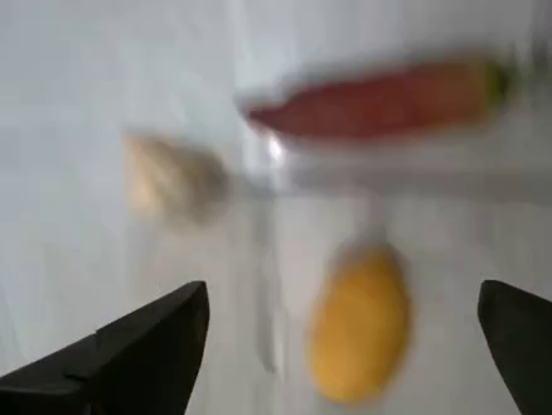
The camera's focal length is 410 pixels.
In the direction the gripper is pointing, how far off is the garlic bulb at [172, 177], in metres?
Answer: Close to 0.156 m.
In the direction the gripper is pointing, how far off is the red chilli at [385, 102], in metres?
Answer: Close to 0.112 m.
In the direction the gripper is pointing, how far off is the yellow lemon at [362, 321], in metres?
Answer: Close to 0.084 m.
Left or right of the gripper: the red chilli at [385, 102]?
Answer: The answer is right.
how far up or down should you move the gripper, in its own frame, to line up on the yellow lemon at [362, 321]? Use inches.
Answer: Move the gripper 2.3 in down.
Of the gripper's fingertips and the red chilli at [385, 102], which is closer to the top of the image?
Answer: The red chilli at [385, 102] is closer to the top edge than the gripper's fingertips.
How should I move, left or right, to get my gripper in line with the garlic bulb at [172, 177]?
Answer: That's left.
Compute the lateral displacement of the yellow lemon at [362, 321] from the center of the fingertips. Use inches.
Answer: It comes to 0.7 in right.
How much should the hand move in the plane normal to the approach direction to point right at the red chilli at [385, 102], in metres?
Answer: The gripper should go 0.028 m right and 0.046 m up.
